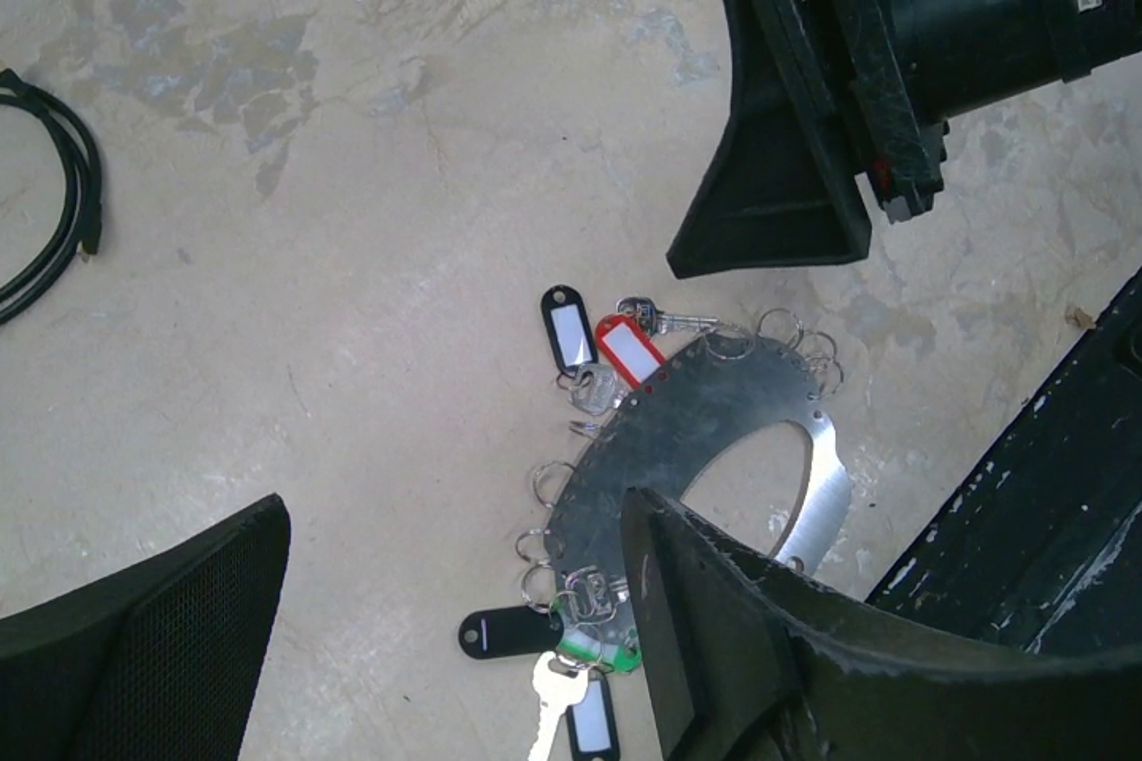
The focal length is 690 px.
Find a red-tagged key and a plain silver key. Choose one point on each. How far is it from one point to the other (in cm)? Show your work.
Red-tagged key: at (628, 350), depth ≈ 34.6 cm
Plain silver key: at (563, 687), depth ≈ 31.4 cm
Offset in the image plane ≈ 16.1 cm
Depth offset = 34.6 - 31.4 = 3.2 cm
Straight-line distance = sqrt(offset in the image plane^2 + depth offset^2) = sqrt(16.1^2 + 3.2^2) = 16.4 cm
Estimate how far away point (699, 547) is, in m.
0.11
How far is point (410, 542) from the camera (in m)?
0.33
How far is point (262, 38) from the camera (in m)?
0.39
